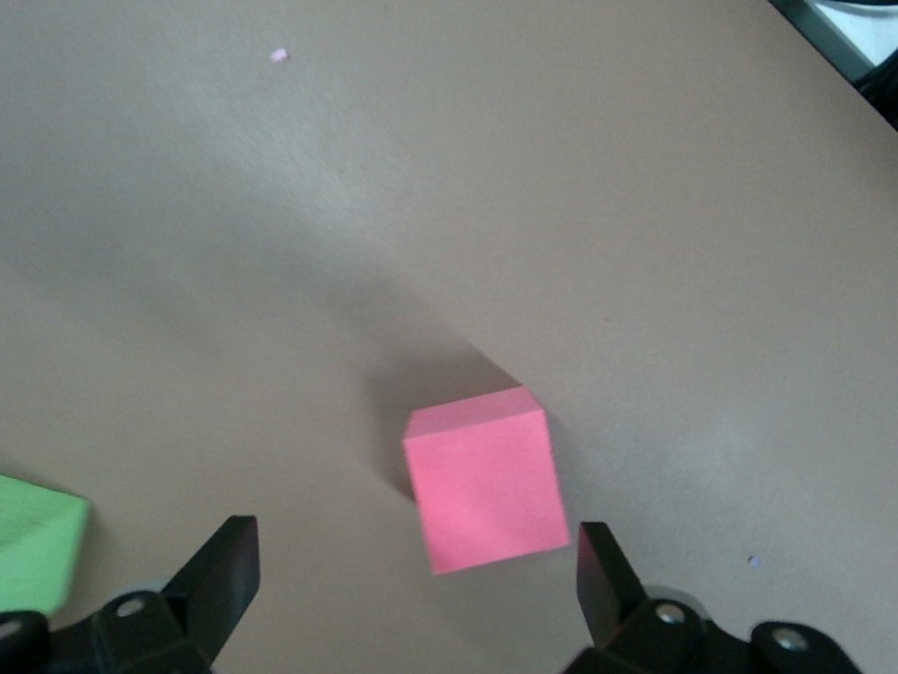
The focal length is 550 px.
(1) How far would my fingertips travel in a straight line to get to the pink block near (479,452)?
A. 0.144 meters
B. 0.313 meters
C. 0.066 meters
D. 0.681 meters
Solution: C
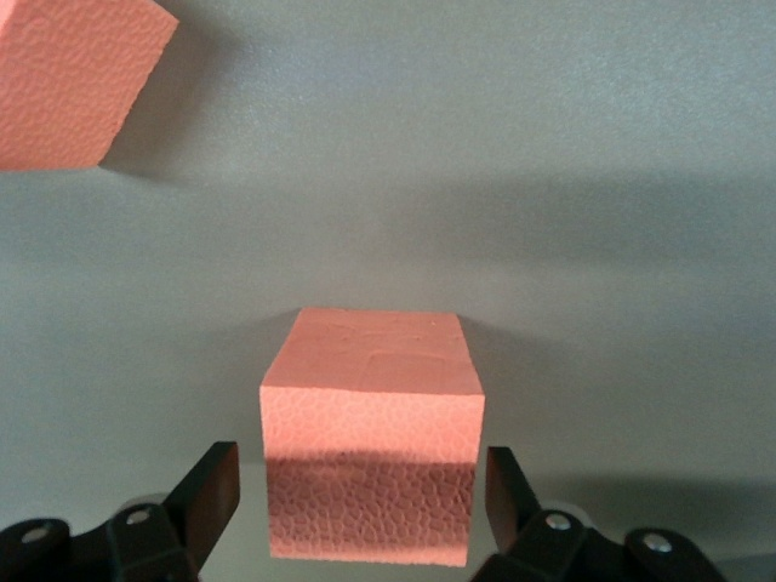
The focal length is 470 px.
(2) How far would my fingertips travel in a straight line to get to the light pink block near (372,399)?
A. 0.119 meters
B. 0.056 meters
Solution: B
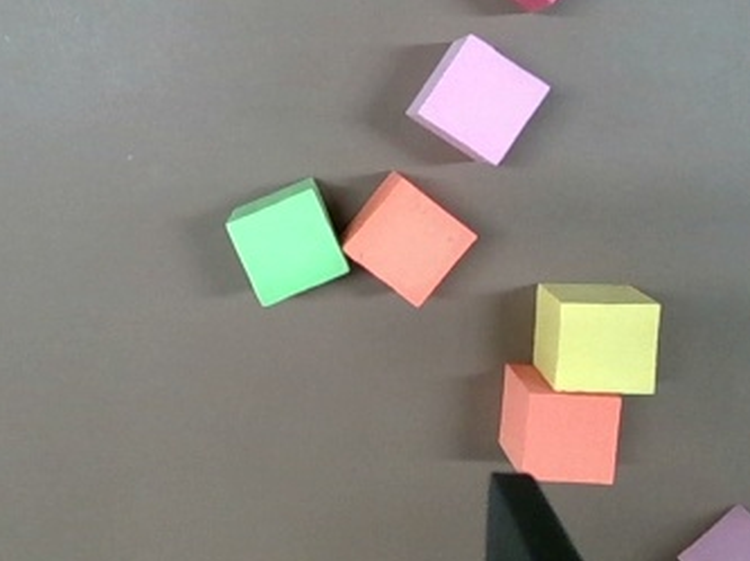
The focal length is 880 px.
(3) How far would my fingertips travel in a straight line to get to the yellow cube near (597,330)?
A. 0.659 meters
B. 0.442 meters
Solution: B
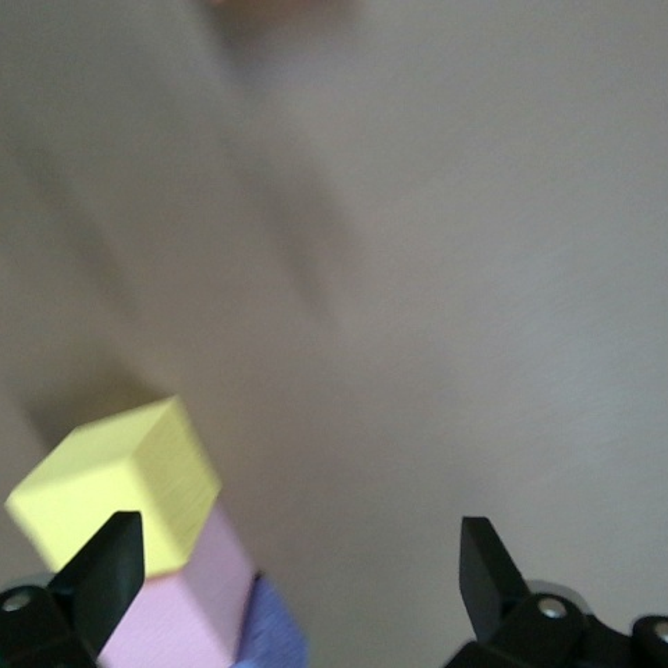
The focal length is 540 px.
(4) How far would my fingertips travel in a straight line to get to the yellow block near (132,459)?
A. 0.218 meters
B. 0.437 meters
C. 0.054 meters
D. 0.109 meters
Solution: D
